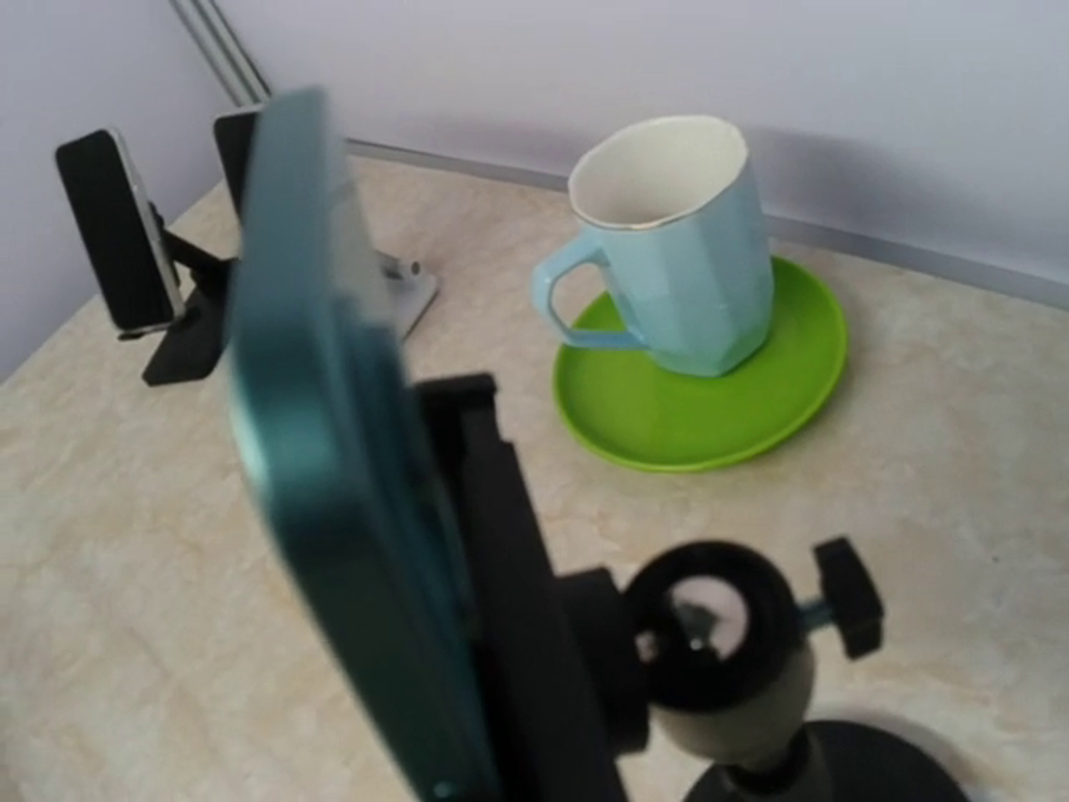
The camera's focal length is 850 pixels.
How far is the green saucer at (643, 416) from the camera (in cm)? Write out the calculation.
True span ~ 14.2 cm
Edge pixels: (577, 435), (843, 323)
Apparent span = sqrt((843 - 577)**2 + (435 - 323)**2) = 289 px
Distance from the camera = focal length * true span / apparent span = 850 * 14.2 / 289 = 41.8 cm
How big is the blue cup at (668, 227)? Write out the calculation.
True span ~ 11.3 cm
Edge pixels: (639, 348), (696, 116)
Apparent span = sqrt((696 - 639)**2 + (348 - 116)**2) = 239 px
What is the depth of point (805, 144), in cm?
45.4
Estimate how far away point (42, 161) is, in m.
0.745
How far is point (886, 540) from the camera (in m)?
0.338
